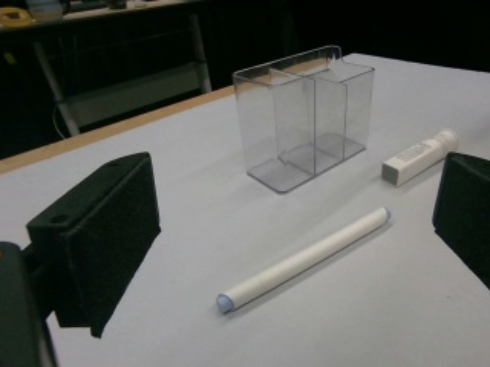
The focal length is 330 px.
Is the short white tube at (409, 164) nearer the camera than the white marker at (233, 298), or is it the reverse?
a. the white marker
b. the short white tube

a. the white marker

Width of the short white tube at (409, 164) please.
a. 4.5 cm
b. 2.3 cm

b. 2.3 cm

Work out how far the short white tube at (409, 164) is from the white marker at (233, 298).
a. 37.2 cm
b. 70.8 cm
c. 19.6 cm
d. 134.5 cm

c. 19.6 cm

